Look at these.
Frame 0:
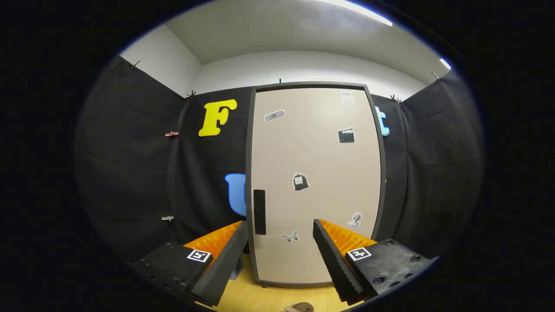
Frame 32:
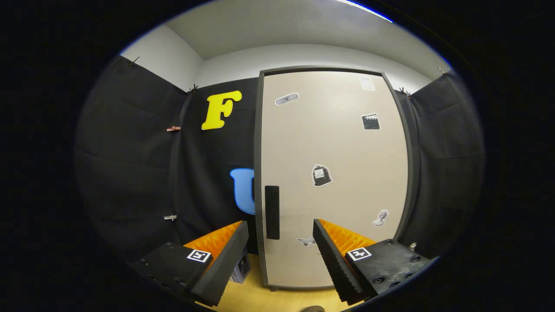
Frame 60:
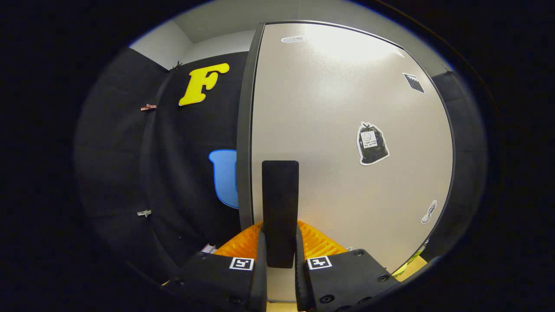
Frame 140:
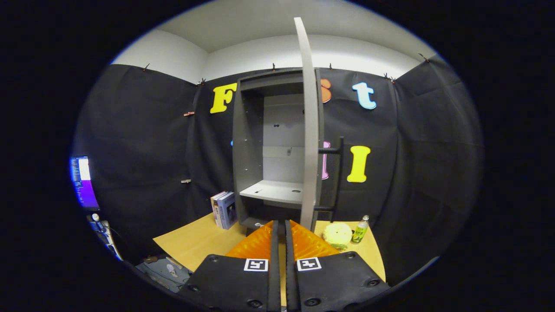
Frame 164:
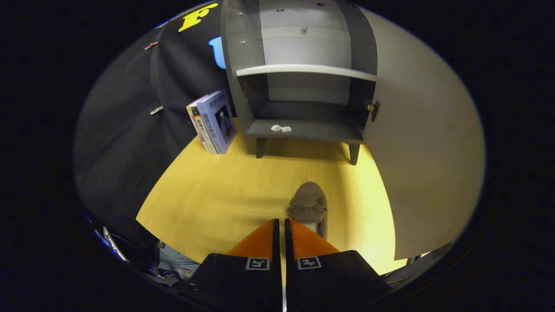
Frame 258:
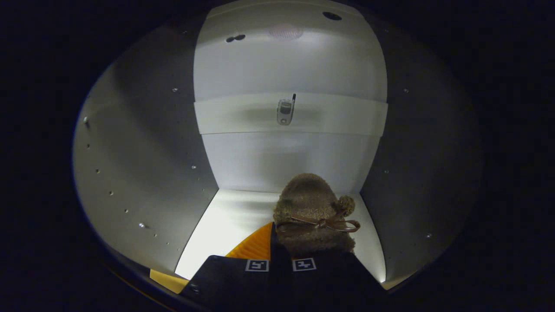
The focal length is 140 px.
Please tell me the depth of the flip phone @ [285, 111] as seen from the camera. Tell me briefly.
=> 20.8 cm or so.
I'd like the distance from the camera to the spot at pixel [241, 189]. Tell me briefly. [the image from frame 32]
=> About 70.9 cm from the camera.
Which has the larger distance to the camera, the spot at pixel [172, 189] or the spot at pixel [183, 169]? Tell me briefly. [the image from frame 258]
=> the spot at pixel [183, 169]
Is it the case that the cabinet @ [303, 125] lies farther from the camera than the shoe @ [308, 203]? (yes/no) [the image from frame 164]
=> Yes.
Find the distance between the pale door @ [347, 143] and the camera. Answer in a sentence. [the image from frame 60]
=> I'd say 14.0 cm.
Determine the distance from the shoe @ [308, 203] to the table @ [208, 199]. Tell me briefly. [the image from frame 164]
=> Estimated: 27.6 cm.
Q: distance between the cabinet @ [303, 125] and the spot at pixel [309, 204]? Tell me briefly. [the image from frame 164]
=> Roughly 24.4 cm in a straight line.
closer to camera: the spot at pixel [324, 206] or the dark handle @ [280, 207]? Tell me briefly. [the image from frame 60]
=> Looks like the dark handle @ [280, 207].
